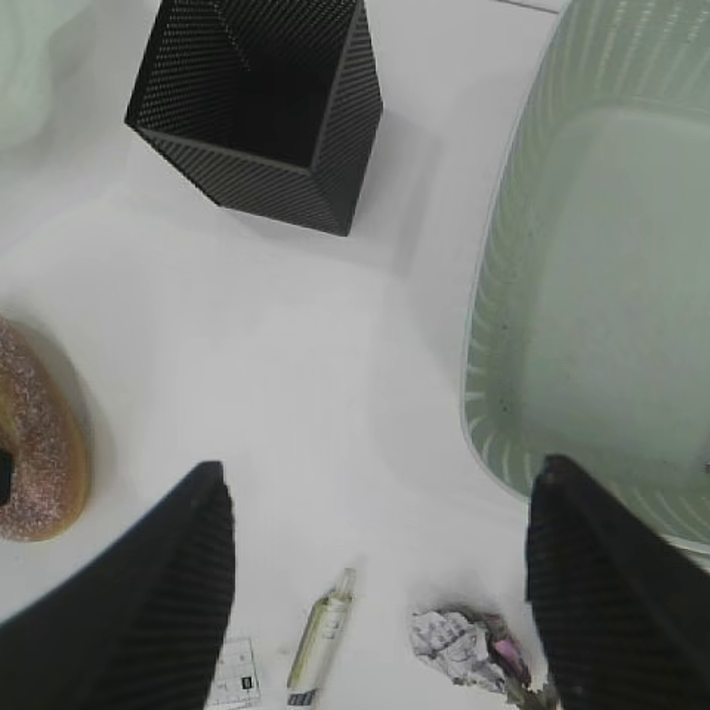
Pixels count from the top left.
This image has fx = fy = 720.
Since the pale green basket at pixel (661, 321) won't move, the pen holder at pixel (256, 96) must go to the right in the image to meet it.
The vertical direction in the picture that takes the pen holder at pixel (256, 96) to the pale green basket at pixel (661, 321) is down.
